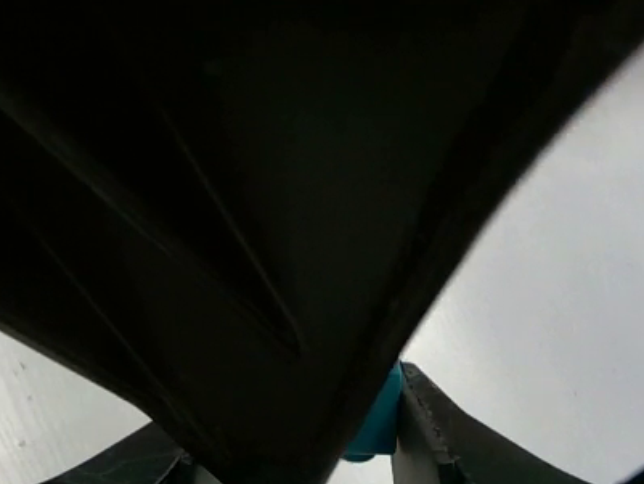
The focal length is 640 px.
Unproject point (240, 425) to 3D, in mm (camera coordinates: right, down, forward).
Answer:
(-11, 25, 83)

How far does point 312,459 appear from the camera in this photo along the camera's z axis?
8.5 centimetres

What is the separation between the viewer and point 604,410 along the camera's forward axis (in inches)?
12.59

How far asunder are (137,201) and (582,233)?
33.0cm

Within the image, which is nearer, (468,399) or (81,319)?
(81,319)

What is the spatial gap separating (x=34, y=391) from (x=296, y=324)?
0.26 meters

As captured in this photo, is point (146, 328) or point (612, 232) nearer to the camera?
point (146, 328)

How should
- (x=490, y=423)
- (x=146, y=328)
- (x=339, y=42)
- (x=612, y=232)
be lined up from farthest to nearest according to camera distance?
(x=612, y=232), (x=490, y=423), (x=146, y=328), (x=339, y=42)

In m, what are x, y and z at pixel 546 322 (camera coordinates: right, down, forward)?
(0.118, 0.042, 0.330)

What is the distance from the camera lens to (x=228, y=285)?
0.07 m

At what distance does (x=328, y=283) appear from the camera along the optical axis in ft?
0.21

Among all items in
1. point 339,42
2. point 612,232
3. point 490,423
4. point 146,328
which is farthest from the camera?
point 612,232

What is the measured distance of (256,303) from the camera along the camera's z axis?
6.8 cm

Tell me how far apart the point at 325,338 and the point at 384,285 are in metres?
0.01

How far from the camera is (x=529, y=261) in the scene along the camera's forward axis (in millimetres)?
338

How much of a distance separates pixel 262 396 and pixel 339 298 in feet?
0.07

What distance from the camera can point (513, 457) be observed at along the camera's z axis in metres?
0.09

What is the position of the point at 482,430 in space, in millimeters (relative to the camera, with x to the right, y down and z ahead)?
(25, 29, 97)

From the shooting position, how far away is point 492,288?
33.1 centimetres

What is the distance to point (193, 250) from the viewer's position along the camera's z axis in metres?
0.06

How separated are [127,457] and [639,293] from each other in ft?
1.06

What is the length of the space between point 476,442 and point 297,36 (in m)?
0.07

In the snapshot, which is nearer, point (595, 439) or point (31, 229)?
point (31, 229)
